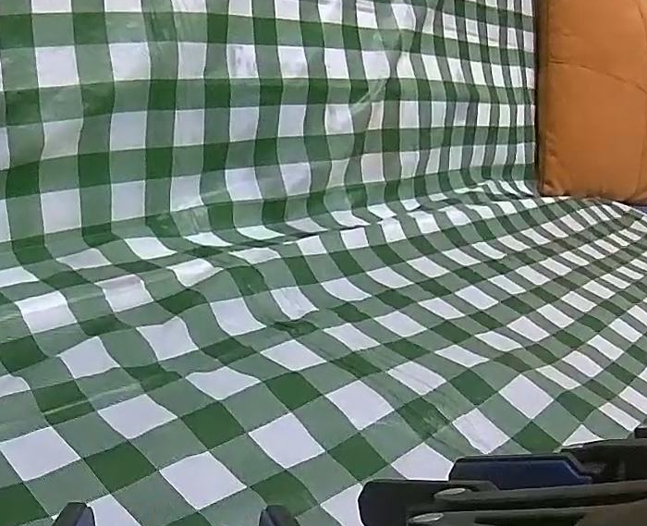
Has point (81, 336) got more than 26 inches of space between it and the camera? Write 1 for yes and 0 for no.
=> 0
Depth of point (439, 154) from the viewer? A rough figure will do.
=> approximately 34 inches
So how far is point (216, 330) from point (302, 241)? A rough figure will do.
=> approximately 6 inches
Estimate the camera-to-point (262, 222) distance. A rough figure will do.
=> approximately 26 inches
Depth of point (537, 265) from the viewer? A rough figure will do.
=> approximately 29 inches
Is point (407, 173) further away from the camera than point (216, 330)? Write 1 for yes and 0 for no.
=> 1
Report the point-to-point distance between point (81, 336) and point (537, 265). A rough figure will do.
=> approximately 20 inches
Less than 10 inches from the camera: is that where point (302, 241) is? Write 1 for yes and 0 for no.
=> 0
